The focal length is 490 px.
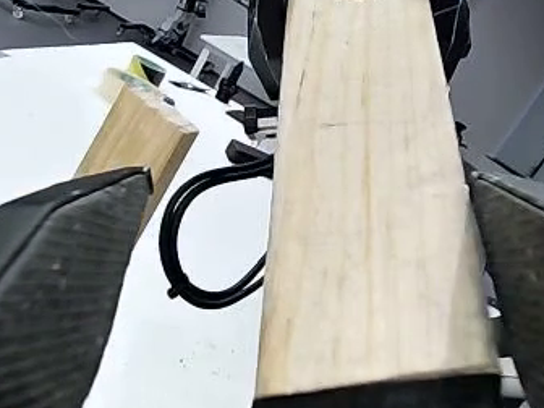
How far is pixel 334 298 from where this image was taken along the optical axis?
0.080 m

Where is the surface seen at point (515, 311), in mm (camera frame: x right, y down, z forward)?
(38, 17, 75)

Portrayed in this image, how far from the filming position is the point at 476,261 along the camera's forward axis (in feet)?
0.262

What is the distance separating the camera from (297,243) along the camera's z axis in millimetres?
86

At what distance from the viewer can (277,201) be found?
0.092 m

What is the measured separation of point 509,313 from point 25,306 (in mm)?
69

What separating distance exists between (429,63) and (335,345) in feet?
0.211

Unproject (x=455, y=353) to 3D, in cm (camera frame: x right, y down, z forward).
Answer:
(2.7, 2.2, 7.3)

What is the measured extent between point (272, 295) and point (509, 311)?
38 mm

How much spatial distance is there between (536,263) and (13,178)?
611 mm

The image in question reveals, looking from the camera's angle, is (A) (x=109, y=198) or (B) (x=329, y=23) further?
(B) (x=329, y=23)

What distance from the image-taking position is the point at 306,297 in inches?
3.20

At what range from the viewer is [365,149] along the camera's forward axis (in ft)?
0.309

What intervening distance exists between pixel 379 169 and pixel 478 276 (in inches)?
1.04

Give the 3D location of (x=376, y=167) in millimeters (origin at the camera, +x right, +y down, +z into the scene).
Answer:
(20, -7, 92)

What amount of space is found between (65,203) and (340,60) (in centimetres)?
6.4

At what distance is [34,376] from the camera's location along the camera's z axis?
0.068 m

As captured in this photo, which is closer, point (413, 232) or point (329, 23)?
point (413, 232)

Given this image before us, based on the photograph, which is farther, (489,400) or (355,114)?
(355,114)

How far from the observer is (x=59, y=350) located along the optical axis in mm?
73

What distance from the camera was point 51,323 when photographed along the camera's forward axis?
71 millimetres
